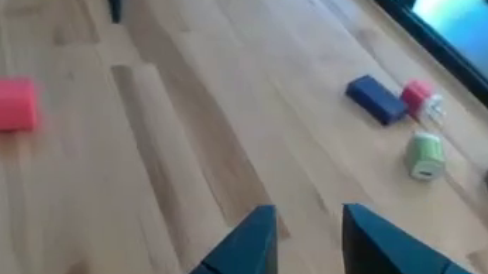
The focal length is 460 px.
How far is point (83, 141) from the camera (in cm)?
37.3
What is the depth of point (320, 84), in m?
0.506
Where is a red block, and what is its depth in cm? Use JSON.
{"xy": [6, 95], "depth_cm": 34.5}
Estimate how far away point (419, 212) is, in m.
0.402
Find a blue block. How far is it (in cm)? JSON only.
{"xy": [367, 92], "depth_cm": 48.7}
